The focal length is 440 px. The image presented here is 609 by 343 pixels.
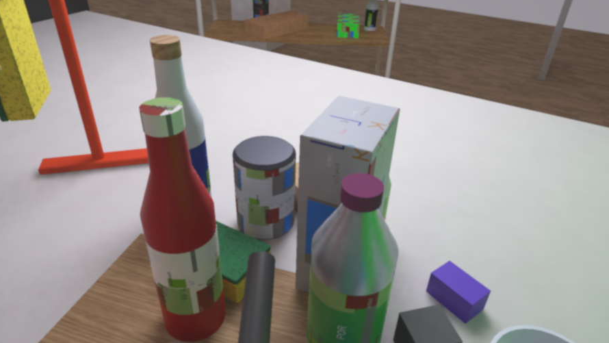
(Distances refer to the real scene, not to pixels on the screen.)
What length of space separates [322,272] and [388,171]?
162mm

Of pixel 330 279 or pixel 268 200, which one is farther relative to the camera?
pixel 268 200

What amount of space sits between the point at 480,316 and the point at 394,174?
0.264m

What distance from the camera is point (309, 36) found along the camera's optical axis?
6.185 ft

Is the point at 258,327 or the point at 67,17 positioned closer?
the point at 258,327

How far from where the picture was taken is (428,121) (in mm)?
823

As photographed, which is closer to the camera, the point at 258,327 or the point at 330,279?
the point at 258,327

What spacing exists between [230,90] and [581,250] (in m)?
0.679

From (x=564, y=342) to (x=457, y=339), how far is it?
8.8 cm

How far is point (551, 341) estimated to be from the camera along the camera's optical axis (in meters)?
0.322

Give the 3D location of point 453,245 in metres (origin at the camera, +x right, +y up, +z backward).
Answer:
(0.185, -0.092, -0.542)

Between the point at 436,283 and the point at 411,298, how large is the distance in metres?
0.032

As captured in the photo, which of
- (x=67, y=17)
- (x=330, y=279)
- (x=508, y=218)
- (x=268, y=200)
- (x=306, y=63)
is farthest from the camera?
(x=306, y=63)

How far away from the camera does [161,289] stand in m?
0.383

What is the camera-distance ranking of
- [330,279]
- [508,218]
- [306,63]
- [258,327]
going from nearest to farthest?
[258,327]
[330,279]
[508,218]
[306,63]

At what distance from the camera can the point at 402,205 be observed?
60.7 cm

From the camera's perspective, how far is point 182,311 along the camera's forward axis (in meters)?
0.390

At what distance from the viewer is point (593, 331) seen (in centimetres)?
44.3

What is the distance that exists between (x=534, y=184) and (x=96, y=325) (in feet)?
2.006

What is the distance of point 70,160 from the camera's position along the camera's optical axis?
64.7 centimetres

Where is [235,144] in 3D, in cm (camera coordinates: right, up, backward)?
(-11.5, 4.6, -73.1)

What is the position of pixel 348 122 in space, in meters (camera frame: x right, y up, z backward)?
(0.039, 0.043, -0.390)

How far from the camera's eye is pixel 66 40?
1.810 feet
